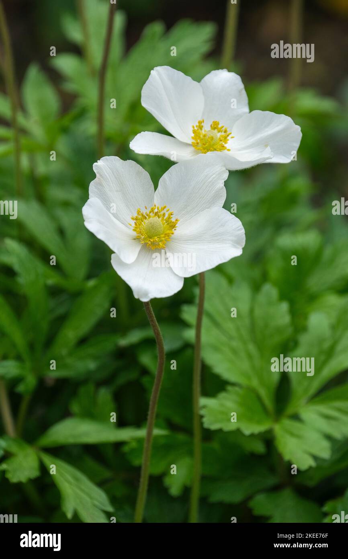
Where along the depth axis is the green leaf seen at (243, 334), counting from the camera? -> 15.3 inches
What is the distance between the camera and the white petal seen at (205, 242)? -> 11.9 inches
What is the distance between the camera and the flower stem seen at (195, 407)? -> 13.8 inches
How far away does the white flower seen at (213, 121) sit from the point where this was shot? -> 13.0 inches
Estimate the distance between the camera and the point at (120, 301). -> 16.6 inches
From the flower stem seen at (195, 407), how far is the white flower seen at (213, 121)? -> 4.4 inches
